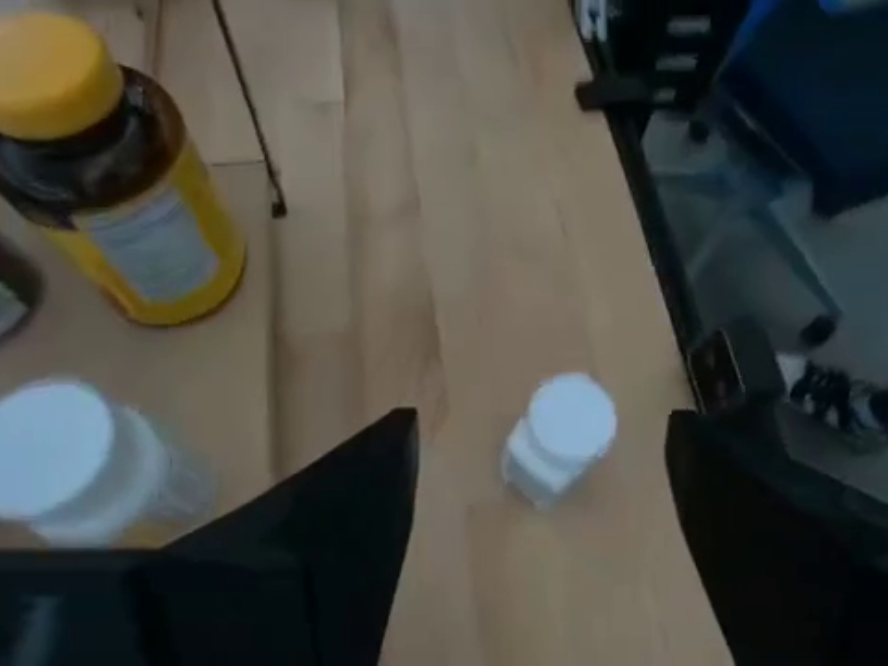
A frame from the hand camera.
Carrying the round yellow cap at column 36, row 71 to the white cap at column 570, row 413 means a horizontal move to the right in the frame.
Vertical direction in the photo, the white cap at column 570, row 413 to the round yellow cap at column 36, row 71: up.
